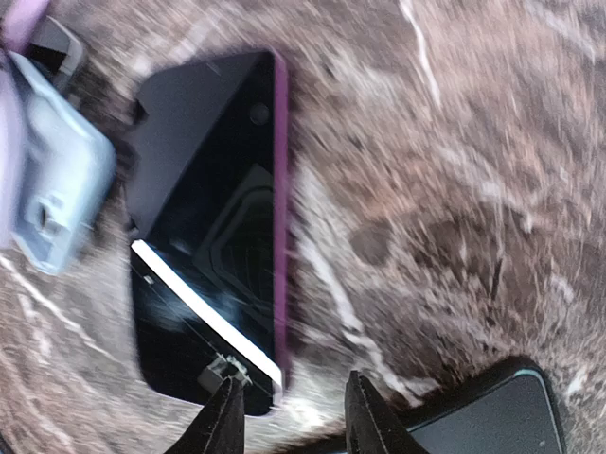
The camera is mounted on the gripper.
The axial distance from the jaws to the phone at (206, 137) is 5.5 centimetres.
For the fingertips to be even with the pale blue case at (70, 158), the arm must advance 6.2 centimetres.
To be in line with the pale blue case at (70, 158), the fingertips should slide 10.3 centimetres left.
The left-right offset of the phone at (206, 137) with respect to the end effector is 3.3 centimetres left.
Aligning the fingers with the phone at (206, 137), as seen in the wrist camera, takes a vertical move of 6.8 centimetres up.
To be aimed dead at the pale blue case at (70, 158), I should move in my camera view up.
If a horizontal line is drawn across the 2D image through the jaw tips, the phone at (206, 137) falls above it.
